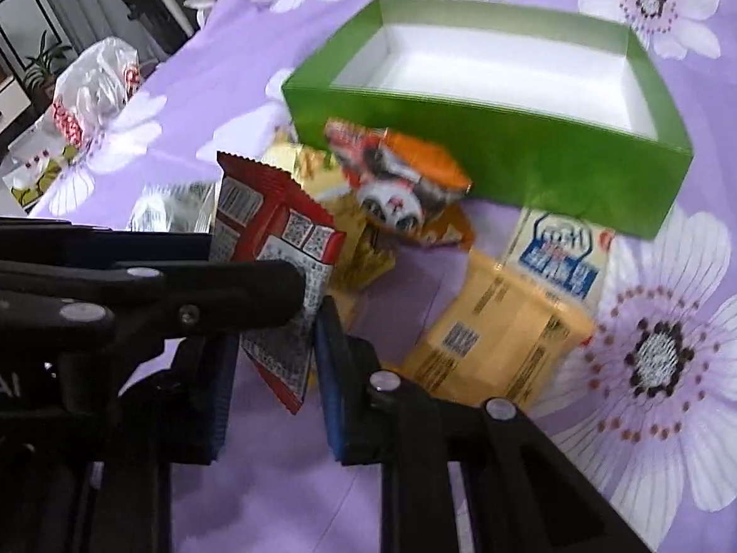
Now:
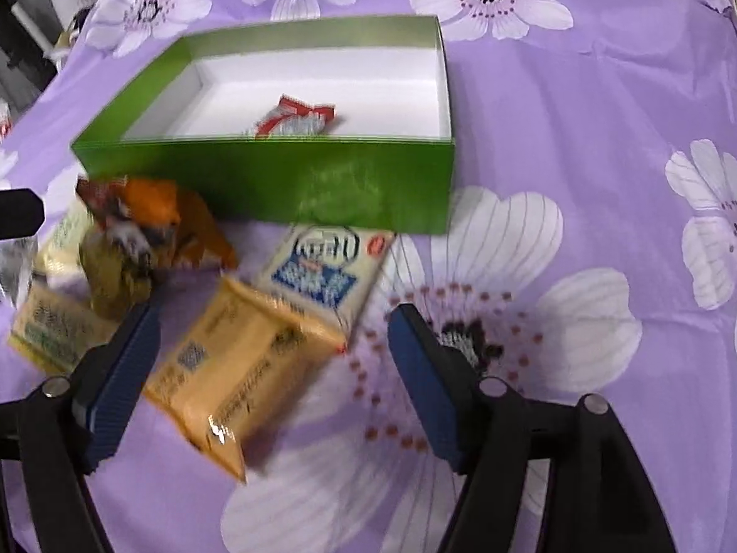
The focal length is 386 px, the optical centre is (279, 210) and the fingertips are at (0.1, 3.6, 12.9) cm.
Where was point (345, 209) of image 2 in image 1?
[572, 200]
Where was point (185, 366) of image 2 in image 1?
[453, 348]
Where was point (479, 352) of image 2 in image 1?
[678, 353]
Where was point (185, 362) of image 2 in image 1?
[451, 344]
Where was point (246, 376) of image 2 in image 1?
[525, 362]
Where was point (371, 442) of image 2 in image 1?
[601, 432]
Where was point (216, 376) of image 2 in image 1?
[492, 360]
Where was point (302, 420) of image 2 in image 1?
[551, 408]
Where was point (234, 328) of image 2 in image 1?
[504, 311]
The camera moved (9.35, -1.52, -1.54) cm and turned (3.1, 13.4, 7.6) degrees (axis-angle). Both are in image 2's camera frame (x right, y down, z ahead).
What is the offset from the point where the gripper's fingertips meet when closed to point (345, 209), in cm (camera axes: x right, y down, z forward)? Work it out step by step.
Same point in image 1: (572, 200)
Lens distortion: too large to triangulate
Estimated depth ≈ 22.7 cm
Right of the camera = (x - centre x) · depth / focal length = (345 - 279) · 22.7 / 386 = 3.9 cm
Down from the camera = (y - centre y) · depth / focal length = (209 - 210) · 22.7 / 386 = -0.1 cm
From the fingertips = (right, down, depth) - fingertips = (3.9, -0.1, 22.7) - (0.1, 3.6, 12.9) = (3.8, -3.7, 9.8) cm
Would the fingertips close on that exact spot? no
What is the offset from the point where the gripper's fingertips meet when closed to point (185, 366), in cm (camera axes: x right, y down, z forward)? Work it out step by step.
Same point in image 1: (453, 348)
Lens distortion: too large to triangulate
Estimated depth ≈ 17.4 cm
Right of the camera ≈ -4.6 cm
Down from the camera ≈ 7.6 cm
From the fingertips = (right, down, depth) - fingertips = (-4.6, 7.6, 17.4) - (0.1, 3.6, 12.9) = (-4.7, 4.0, 4.5) cm
Would the fingertips close on that exact spot? no
